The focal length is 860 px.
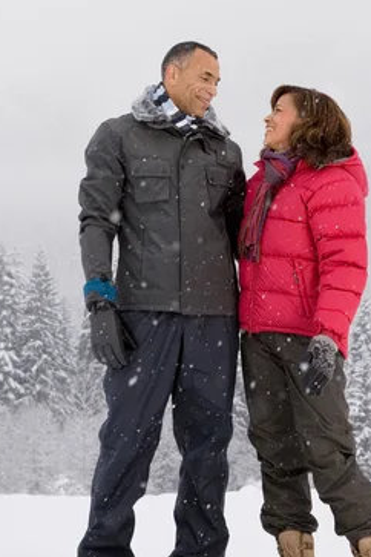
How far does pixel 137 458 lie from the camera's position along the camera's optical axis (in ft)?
13.6

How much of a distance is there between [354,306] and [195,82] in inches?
57.7

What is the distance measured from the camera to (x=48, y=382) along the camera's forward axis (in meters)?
39.4

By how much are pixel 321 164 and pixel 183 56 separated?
1023 mm

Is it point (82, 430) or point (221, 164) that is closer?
point (221, 164)

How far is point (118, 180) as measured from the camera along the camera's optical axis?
4.30 metres

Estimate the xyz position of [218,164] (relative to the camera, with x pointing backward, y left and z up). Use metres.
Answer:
(-4.42, -0.17, 0.58)

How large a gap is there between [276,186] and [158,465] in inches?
1229

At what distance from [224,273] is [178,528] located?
1.26 m

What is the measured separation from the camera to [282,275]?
4.01 metres

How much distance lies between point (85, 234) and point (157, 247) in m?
0.37

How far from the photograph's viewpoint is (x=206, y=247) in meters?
4.27

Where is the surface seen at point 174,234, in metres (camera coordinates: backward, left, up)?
(-4.23, 0.06, 0.22)

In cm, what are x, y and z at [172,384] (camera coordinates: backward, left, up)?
(-418, 6, -51)

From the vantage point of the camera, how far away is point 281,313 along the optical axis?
3.98 m

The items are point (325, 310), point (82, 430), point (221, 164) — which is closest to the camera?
point (325, 310)

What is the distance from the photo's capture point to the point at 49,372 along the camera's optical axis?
130ft

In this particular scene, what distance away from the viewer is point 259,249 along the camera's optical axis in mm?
4091

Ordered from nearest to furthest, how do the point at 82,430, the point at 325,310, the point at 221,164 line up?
the point at 325,310
the point at 221,164
the point at 82,430

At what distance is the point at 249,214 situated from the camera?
4251mm

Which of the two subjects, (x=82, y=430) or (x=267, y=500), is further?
(x=82, y=430)

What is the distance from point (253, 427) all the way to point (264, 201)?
1.06 metres

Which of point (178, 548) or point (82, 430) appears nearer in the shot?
point (178, 548)
